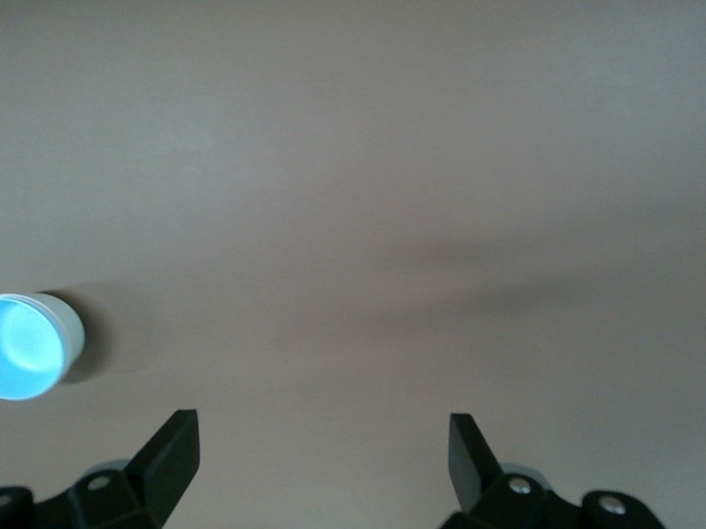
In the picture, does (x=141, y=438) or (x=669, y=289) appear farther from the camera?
(x=141, y=438)

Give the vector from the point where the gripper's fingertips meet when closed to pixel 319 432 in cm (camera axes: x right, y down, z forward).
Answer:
(-3.6, 15.6, 38.8)

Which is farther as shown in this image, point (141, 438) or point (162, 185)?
point (141, 438)

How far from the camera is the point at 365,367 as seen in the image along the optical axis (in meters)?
0.534

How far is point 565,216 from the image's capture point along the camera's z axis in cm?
49.5

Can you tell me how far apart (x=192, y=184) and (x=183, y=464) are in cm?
40.9

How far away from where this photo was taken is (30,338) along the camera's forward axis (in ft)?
1.651

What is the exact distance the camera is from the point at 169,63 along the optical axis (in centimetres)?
46.5

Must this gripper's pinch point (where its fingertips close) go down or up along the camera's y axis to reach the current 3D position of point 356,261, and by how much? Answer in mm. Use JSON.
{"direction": "up", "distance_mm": 65}

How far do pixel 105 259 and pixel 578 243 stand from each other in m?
0.563

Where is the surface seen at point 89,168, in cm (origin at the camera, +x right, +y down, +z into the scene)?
(-30.6, -11.3, 48.7)

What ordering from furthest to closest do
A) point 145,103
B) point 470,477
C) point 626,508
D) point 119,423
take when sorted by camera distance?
point 119,423 > point 145,103 > point 470,477 > point 626,508

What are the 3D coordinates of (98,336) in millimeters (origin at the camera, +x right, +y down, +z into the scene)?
(-319, 88, 526)

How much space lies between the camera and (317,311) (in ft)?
1.704

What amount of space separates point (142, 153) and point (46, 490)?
47.2 centimetres

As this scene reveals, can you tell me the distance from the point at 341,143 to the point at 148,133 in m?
0.219

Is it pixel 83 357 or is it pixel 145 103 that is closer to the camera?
pixel 145 103

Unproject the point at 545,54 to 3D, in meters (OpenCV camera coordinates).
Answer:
(0.207, -0.231, 0.461)

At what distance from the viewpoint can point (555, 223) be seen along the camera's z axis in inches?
19.54

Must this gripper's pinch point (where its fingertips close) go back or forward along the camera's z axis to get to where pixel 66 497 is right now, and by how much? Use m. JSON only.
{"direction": "back", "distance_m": 0.062}

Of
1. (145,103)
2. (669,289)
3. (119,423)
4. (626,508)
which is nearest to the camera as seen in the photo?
(626,508)

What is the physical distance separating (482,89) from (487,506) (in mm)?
461

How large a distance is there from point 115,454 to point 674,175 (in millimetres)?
772

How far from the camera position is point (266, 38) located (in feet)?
1.508

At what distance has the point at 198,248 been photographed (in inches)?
19.89

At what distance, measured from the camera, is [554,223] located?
49.6 centimetres

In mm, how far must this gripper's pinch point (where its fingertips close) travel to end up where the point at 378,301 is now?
355
